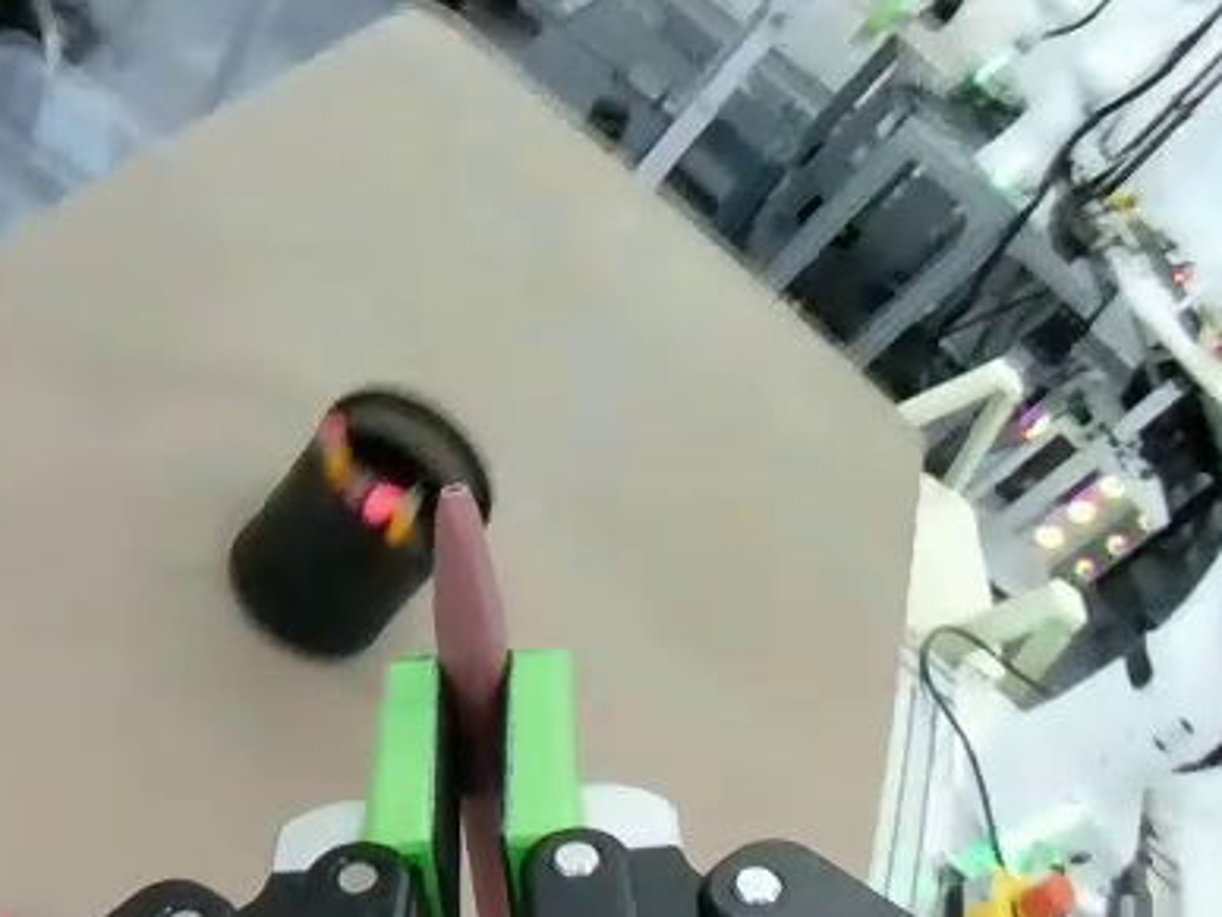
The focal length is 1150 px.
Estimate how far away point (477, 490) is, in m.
0.507
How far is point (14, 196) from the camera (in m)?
1.842
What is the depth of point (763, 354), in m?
0.913
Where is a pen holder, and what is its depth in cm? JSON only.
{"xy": [329, 556], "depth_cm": 46.6}
